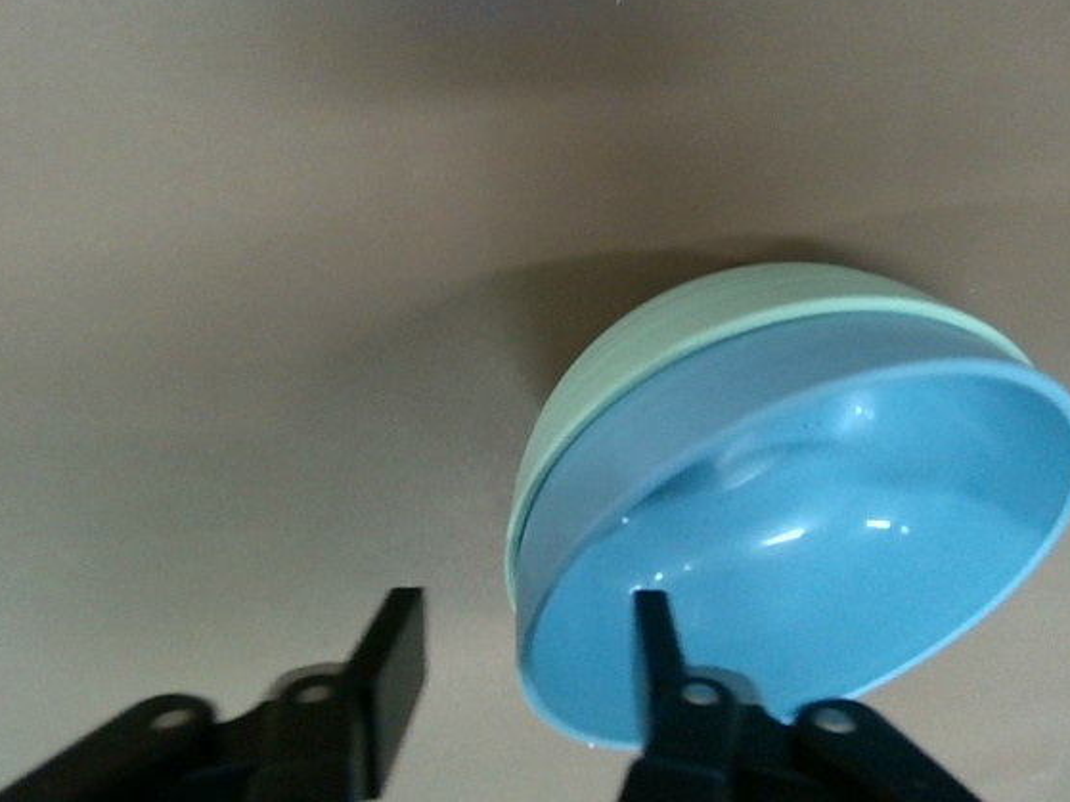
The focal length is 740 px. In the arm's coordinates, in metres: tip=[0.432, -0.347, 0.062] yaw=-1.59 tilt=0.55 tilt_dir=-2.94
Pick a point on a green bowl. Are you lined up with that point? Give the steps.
Green bowl: pixel (722, 324)
Spot straight below the gripper: (527, 631)
Offset right in the picture ≈ 0.046 m
Offset up in the picture ≈ 0.060 m
Picture right, in the arm's axes = (cos(yaw), sin(yaw)) = (cos(-1.59), sin(-1.59)) = (-0.019, -1.000)
Picture up, in the arm's axes = (-sin(yaw), cos(yaw)) = (1.000, -0.019)
Move = offset right * picture right + offset up * picture up = 0.046 * (-0.019, -1.000) + 0.060 * (1.000, -0.019) = (0.059, -0.047) m
Target = tip + move = (0.432, -0.347) + (0.059, -0.047) = (0.491, -0.394) m
Length of the move = sqrt(0.059^2 + (-0.047)^2) = 0.075 m
Lined up (within 0.02 m)? 0.075 >= 0.02, so no
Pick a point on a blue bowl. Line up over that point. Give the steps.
Blue bowl: pixel (818, 536)
Spot straight below the gripper: (527, 631)
Offset right in the picture ≈ 0.088 m
Offset up in the picture ≈ -0.027 m (measured in the arm's xy plane; from this camera angle, the point appears above the landing spot)
Picture right, in the arm's axes = (cos(yaw), sin(yaw)) = (cos(-1.59), sin(-1.59)) = (-0.019, -1.000)
Picture up, in the arm's axes = (-sin(yaw), cos(yaw)) = (1.000, -0.019)
Move = offset right * picture right + offset up * picture up = 0.088 * (-0.019, -1.000) + (-0.027) * (1.000, -0.019) = (-0.029, -0.087) m
Target = tip + move = (0.432, -0.347) + (-0.029, -0.087) = (0.403, -0.434) m
Length of the move = sqrt((-0.029)^2 + (-0.087)^2) = 0.092 m
Lined up before the move (within 0.02 m)? 0.092 >= 0.02, so no
